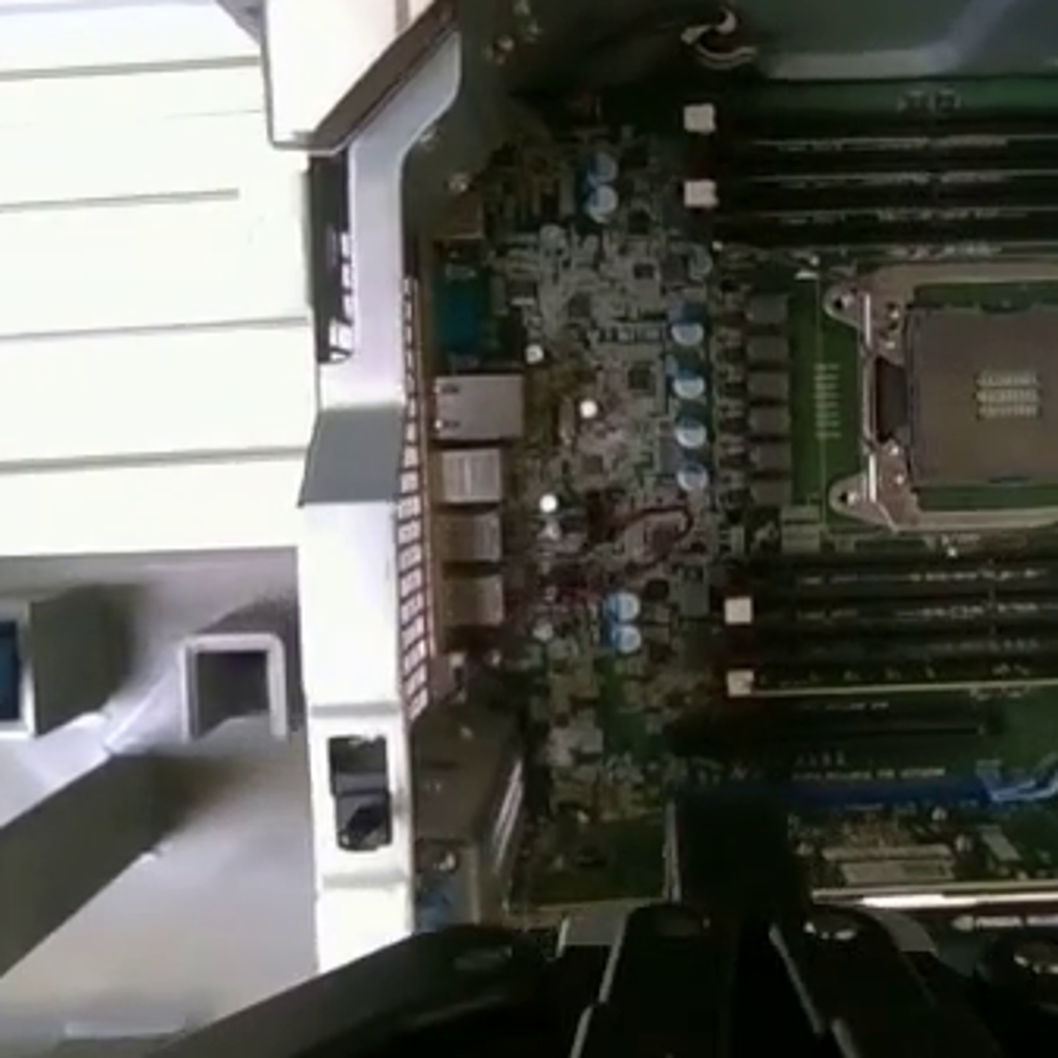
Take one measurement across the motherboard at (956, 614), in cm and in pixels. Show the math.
Actual size ~ 22.8 cm
Opposite edges: (951, 83), (960, 931)
Size in pixels = sqrt((960 - 951)**2 + (931 - 83)**2) = 848 px
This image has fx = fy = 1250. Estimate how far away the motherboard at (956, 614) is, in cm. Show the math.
Distance = focal length * actual size / size in pixels = 1250 * 22.8 / 848 = 33.6 cm
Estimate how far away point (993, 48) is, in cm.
33.6
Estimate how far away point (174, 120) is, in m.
0.371
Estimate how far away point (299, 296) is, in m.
0.221
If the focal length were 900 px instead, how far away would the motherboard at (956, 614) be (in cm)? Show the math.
Distance = focal length * actual size / size in pixels = 900 * 22.8 / 848 = 24.2 cm
